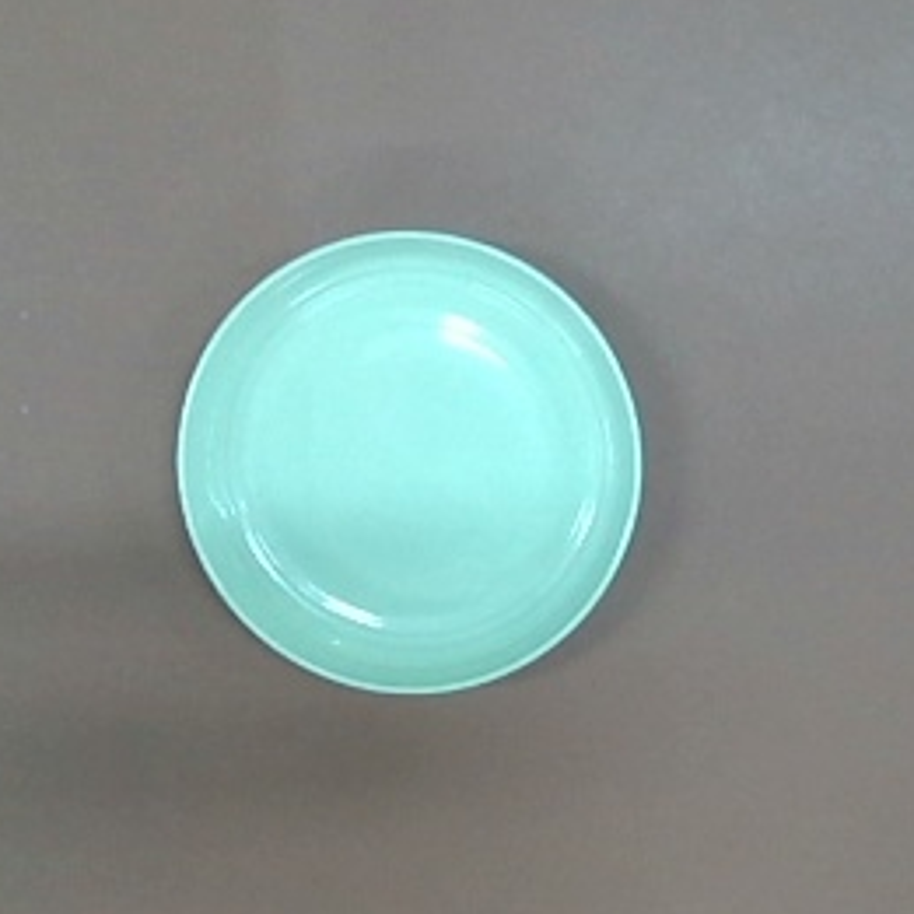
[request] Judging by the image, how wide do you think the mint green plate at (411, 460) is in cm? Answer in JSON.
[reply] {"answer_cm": 20.0}
